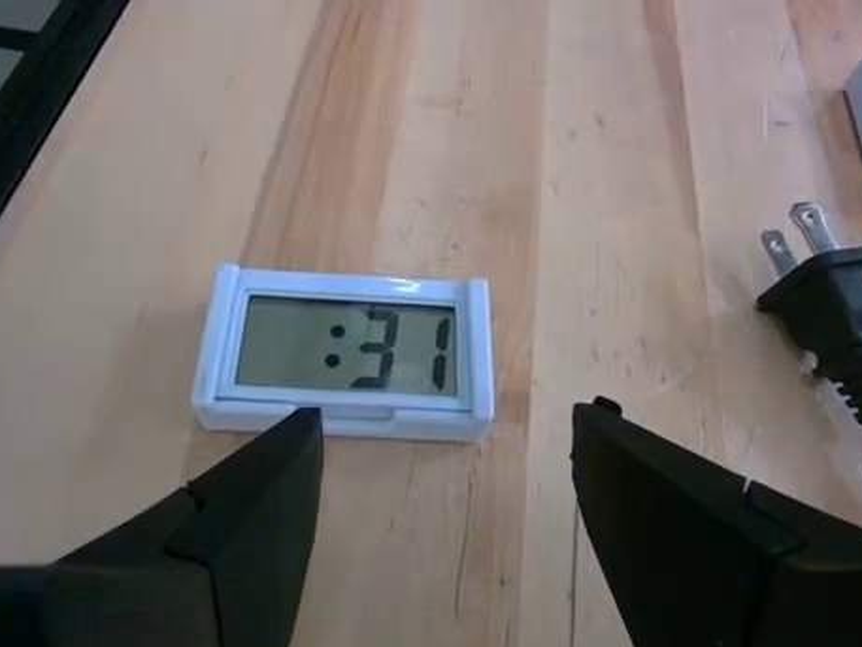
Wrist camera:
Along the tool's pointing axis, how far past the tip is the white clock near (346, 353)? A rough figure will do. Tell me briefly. I'd say 3 cm.
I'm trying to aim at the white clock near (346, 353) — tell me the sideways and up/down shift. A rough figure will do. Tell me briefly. Move the gripper 2 cm to the left and 0 cm up.
